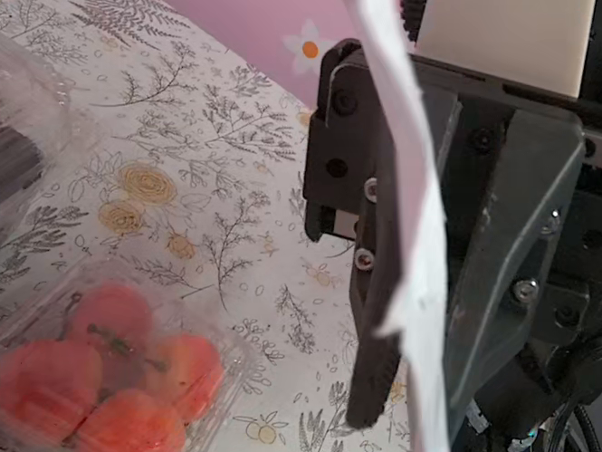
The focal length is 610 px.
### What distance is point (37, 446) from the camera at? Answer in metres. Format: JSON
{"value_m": 0.280}

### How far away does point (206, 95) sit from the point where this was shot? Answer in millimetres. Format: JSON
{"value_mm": 568}

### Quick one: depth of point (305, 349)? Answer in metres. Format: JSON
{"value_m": 0.414}

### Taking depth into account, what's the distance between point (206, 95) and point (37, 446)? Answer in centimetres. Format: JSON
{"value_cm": 34.4}

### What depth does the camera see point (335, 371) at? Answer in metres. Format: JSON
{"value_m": 0.411}

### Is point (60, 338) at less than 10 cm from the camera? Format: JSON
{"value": false}

